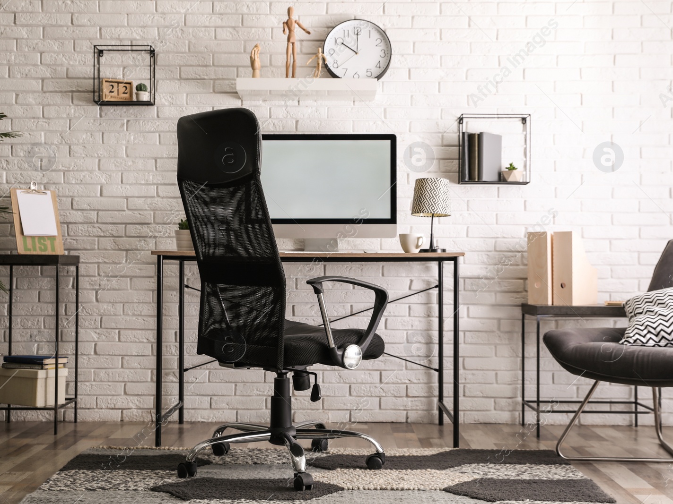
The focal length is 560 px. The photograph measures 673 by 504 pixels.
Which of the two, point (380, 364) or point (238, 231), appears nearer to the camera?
point (238, 231)

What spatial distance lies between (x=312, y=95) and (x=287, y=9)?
43 cm

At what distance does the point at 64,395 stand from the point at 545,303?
7.35 feet

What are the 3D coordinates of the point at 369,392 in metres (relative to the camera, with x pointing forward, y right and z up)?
(2.72, 0.16, -0.69)

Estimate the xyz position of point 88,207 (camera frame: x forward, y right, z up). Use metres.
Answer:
(2.73, -1.23, 0.22)

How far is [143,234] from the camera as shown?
2.73 metres

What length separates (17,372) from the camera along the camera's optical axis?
8.06 ft

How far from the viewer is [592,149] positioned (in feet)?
9.11

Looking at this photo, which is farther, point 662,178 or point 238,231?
point 662,178

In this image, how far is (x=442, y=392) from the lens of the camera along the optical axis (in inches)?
104

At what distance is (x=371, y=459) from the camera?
198 cm

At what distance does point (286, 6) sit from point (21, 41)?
1333mm

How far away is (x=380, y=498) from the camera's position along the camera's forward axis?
1.71 meters

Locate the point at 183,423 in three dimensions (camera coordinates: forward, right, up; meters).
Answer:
(2.65, -0.74, -0.82)

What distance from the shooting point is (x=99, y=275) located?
8.93 ft

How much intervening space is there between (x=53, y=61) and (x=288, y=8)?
1.21 m

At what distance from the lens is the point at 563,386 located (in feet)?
8.97

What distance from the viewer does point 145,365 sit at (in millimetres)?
2721

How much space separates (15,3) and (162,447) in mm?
2273

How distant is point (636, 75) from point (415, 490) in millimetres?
2275

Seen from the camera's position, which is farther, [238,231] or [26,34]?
[26,34]
